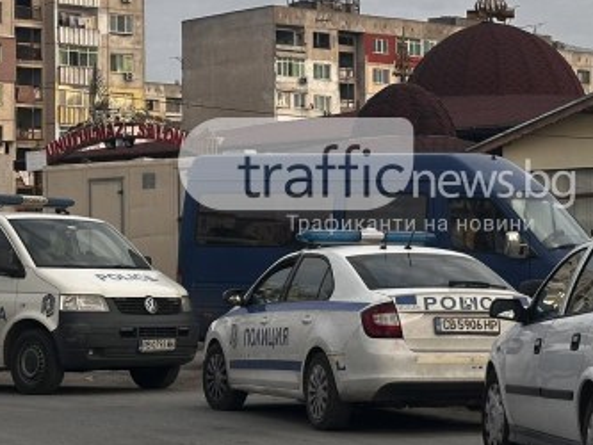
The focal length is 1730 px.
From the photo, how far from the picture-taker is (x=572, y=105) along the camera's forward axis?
3742 centimetres

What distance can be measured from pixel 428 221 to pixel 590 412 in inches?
523

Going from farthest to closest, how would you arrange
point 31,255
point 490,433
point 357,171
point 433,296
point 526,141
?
point 526,141 > point 357,171 > point 31,255 > point 433,296 > point 490,433

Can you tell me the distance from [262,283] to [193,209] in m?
9.52

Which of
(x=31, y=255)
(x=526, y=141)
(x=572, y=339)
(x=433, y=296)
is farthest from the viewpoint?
(x=526, y=141)

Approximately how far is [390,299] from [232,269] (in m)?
11.3

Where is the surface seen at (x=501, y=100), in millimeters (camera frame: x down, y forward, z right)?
(-4315, 60947, 7247)

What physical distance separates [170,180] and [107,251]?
1153 centimetres

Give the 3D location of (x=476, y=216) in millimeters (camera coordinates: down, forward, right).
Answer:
(-78, 21907, 2283)

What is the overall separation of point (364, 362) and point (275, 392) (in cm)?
191

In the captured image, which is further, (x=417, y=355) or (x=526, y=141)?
(x=526, y=141)

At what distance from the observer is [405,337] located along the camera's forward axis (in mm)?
14082

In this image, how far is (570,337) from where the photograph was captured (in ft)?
33.3

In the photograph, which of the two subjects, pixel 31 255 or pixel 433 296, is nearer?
pixel 433 296

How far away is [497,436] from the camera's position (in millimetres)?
11836

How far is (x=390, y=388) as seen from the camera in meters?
14.1

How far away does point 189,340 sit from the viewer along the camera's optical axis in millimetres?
19652

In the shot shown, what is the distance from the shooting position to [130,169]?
106 ft

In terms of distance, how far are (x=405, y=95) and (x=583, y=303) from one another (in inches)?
1586

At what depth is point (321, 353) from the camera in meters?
14.8

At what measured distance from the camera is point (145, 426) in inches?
606

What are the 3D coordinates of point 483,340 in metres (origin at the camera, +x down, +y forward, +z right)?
(0.98, 14.30, 1.55)

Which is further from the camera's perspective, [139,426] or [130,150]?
[130,150]
